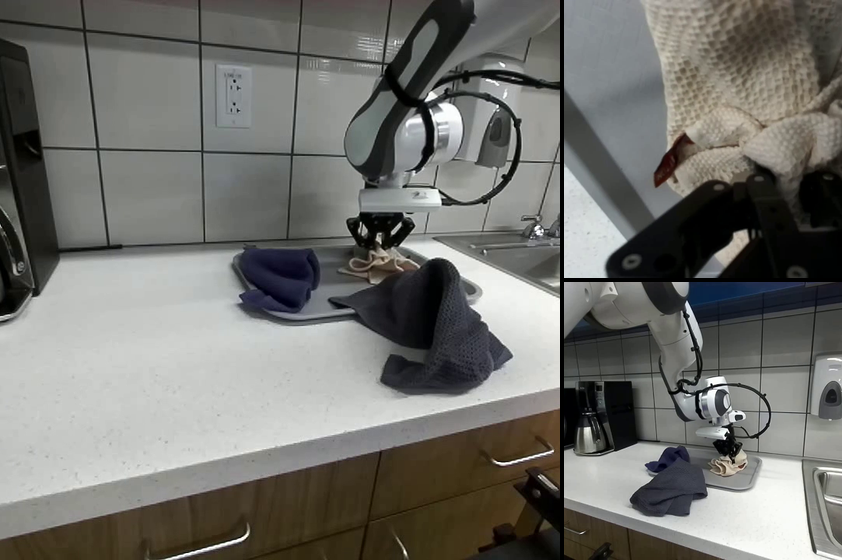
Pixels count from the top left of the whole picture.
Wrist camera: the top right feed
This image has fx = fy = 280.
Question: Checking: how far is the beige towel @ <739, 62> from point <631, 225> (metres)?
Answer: 0.142 m.

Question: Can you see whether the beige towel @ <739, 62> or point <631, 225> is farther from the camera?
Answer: Point <631, 225>.

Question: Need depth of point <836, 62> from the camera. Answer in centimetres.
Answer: 13.8 cm.

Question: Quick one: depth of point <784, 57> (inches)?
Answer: 5.1 in.

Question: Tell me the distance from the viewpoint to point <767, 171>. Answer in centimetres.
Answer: 13.3 cm.

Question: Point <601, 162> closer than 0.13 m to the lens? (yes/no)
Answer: No.

